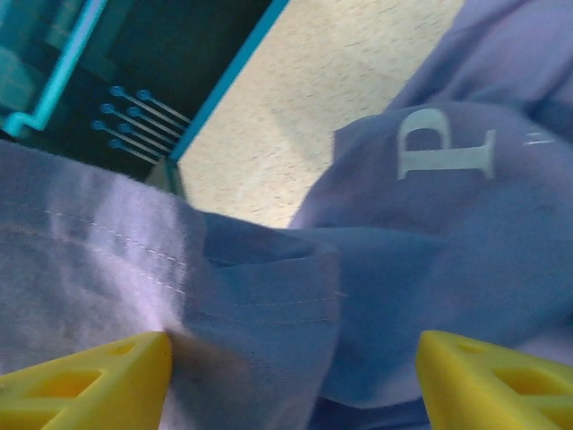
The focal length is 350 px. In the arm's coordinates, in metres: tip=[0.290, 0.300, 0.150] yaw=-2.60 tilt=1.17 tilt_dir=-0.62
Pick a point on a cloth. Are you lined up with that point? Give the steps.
Cloth: at (436, 221)
Going straight down, the gripper lands at: (476, 386)
Offset right in the image ≈ 0.016 m (measured parallel to the ground, though from here the point appears left of the landing spot)
Offset up in the image ≈ 0.070 m
Image right, in the arm's axes = (cos(yaw), sin(yaw)) = (cos(-2.60), sin(-2.60)) = (-0.857, -0.516)
Image up, in the arm's axes = (-sin(yaw), cos(yaw)) = (0.516, -0.857)
Move = offset right · image right + offset up · image up = 0.016 · (-0.857, -0.516) + 0.070 · (0.516, -0.857) = (0.022, -0.068) m
New position = tip + move = (0.290, 0.300) + (0.022, -0.068) = (0.312, 0.232) m
Distance to move = √(0.022² + (-0.068)²) = 0.071 m
Lined up (within 0.02 m)? 0.071 ≥ 0.02, so no
